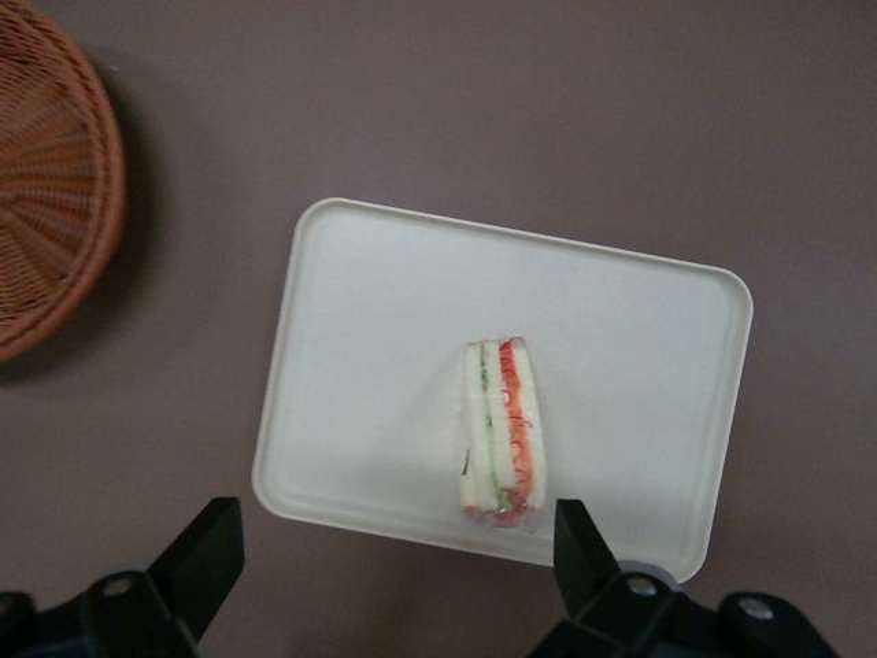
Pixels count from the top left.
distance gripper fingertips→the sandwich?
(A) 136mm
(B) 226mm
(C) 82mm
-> (B)
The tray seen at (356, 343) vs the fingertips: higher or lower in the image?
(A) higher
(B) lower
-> (A)
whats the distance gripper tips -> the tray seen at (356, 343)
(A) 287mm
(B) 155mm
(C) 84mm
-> (A)
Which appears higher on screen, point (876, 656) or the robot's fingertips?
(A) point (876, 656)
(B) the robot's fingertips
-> (B)
